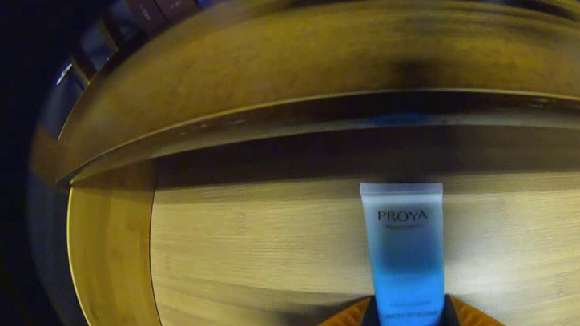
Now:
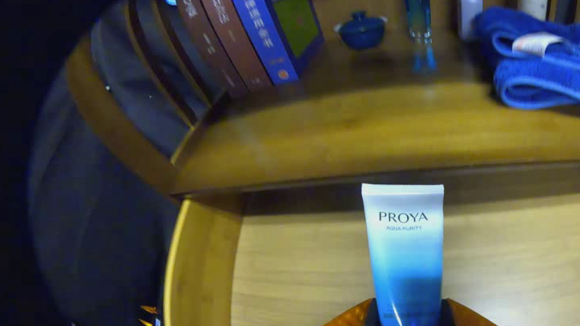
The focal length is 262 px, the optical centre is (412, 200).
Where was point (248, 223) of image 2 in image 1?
[163, 200]
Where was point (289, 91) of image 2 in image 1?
[212, 1]
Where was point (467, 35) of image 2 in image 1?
out of view
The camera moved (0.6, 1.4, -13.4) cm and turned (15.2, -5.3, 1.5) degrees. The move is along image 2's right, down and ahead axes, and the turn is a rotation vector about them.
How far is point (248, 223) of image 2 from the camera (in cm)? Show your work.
In image 1: (163, 200)
Lens distortion: too large to triangulate
Estimated depth ~ 31.1 cm
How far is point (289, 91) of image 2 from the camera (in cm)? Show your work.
In image 1: (212, 1)
Lens distortion: too large to triangulate
Estimated depth ~ 27.2 cm
